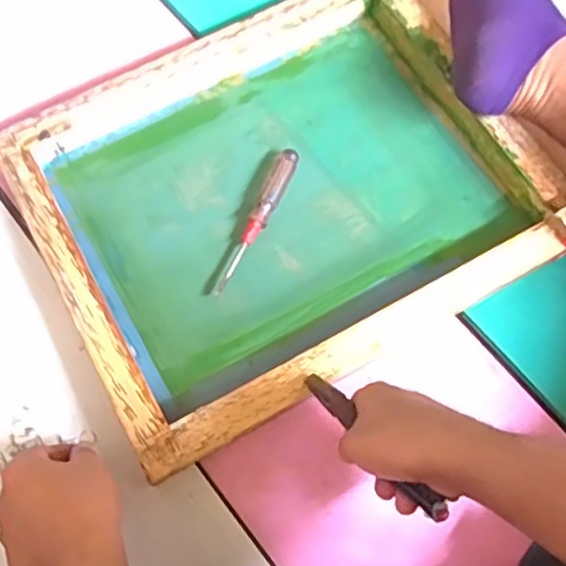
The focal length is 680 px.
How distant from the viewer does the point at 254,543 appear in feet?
1.865

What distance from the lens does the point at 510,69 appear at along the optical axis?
2.096 feet

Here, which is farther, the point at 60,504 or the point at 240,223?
the point at 240,223

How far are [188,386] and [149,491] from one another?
0.315 feet

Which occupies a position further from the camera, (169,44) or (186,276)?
(169,44)

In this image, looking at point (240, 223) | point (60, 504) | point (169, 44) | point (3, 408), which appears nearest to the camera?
point (60, 504)

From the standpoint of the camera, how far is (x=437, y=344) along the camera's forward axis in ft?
2.089

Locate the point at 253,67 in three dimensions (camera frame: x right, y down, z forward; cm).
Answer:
(-3.2, -22.7, 71.0)

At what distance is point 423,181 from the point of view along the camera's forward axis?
688 millimetres

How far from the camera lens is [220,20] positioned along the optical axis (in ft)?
2.471

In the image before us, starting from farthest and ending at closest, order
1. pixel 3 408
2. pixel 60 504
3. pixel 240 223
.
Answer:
pixel 240 223, pixel 3 408, pixel 60 504

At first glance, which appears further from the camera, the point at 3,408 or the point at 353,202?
the point at 353,202

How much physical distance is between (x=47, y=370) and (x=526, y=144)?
499mm

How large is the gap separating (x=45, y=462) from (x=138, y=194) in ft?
0.927

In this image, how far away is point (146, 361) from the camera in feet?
2.021

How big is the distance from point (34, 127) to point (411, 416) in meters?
0.443

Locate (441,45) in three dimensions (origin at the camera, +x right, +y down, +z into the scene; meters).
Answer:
(0.161, -0.243, 0.705)

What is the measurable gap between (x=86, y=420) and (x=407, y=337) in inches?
11.91

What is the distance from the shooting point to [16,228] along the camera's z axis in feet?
2.126

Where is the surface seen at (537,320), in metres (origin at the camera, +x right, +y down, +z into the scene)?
(0.230, 0.034, 0.638)

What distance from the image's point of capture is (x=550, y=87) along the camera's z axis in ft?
2.097

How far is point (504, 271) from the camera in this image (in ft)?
2.099

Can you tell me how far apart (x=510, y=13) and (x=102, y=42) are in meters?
0.421
